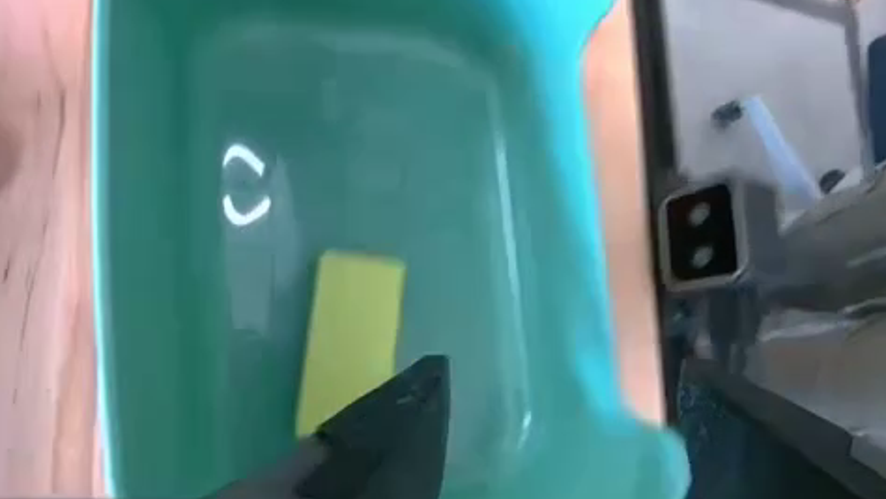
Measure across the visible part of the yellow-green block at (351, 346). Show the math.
Real size ~ 2.9 cm
Edges: (307, 340), (394, 352)
Size in the image = sqrt((394 - 307)**2 + (352 - 340)**2) = 88 px
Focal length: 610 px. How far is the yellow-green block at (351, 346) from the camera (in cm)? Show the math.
Depth = focal length * real size / size in the image = 610 * 2.9 / 88 = 20.1 cm
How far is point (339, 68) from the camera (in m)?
0.232
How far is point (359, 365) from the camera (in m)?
0.203
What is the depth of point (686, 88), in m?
1.513
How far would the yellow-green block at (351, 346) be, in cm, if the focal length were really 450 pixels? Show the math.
Depth = focal length * real size / size in the image = 450 * 2.9 / 88 = 14.8 cm
